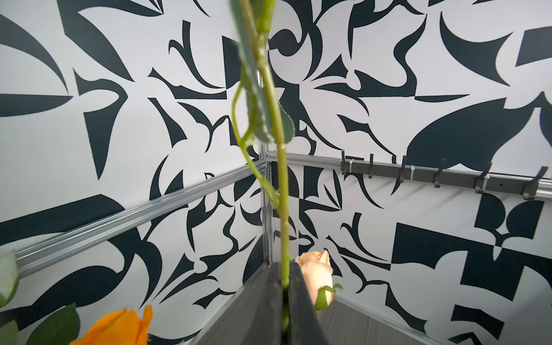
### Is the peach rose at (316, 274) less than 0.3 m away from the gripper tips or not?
Yes.

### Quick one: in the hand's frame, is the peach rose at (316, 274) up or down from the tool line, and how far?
Down by 0.114 m.

